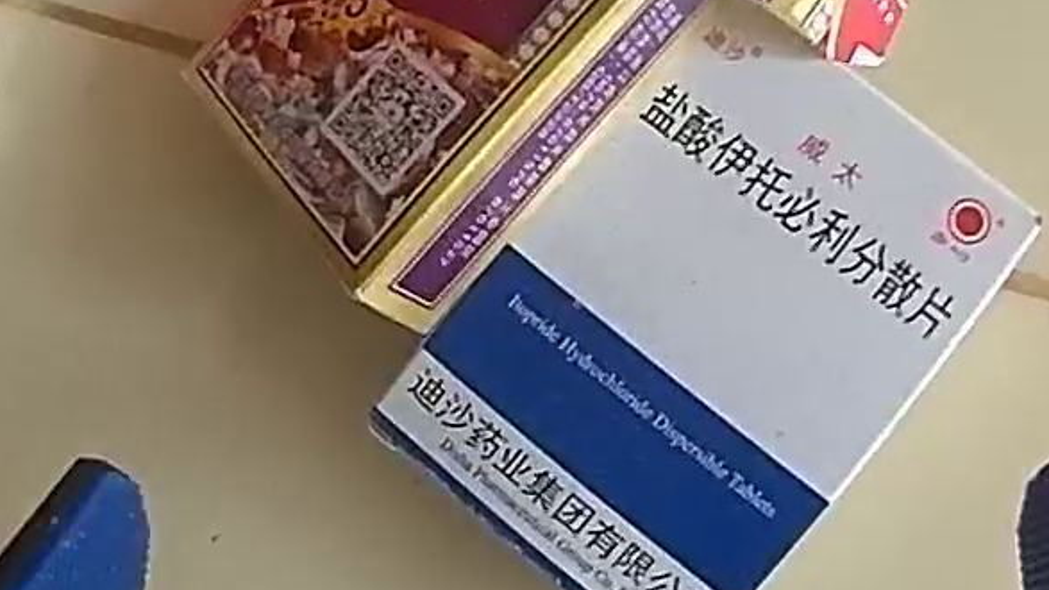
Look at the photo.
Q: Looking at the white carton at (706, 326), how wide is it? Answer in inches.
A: 2.3
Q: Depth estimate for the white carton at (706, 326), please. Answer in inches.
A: 5.9
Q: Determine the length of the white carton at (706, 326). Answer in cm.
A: 8.2
